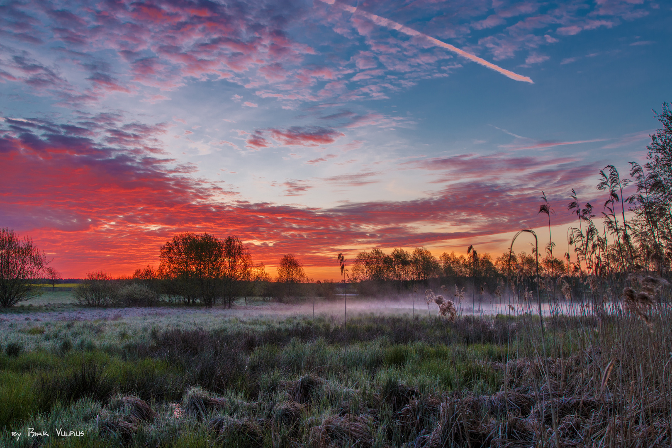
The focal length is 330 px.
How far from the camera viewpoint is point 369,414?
12.9ft

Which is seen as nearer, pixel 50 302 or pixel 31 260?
pixel 31 260

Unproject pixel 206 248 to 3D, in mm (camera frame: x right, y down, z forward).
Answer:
(-13963, 2622, 35219)

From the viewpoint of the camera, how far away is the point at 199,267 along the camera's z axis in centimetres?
3509

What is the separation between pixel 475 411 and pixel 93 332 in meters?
13.6

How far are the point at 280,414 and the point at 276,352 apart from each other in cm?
410

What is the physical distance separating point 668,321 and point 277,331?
10.5m

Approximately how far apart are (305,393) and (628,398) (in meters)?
3.91

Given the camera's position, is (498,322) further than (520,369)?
Yes

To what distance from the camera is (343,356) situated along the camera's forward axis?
719 cm

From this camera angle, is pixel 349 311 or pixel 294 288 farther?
pixel 294 288

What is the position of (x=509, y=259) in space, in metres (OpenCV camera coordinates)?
(1.49, 0.30, 2.80)

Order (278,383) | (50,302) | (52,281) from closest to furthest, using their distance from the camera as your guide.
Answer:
(278,383)
(50,302)
(52,281)

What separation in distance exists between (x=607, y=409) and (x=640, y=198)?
4.42 metres

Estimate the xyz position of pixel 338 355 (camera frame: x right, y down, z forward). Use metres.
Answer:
(0.06, 2.89, 7.16)

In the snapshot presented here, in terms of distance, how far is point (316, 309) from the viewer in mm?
31172

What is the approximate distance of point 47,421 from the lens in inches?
140

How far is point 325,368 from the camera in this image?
622cm

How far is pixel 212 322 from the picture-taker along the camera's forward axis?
16.1 m

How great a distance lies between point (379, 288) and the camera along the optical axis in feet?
185

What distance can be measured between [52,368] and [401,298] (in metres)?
45.3

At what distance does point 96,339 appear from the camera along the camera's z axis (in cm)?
1053

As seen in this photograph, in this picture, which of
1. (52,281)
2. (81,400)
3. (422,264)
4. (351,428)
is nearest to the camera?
(351,428)
